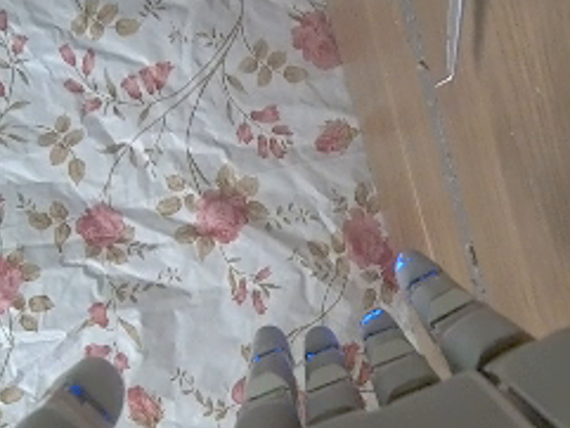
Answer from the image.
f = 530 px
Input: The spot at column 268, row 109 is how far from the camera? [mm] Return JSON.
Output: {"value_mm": 588}
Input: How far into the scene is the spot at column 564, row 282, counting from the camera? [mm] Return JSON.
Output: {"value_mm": 215}
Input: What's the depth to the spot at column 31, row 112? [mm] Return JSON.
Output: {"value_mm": 594}
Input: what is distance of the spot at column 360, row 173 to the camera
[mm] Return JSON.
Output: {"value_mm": 588}
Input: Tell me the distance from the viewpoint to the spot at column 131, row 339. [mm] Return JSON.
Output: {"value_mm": 540}
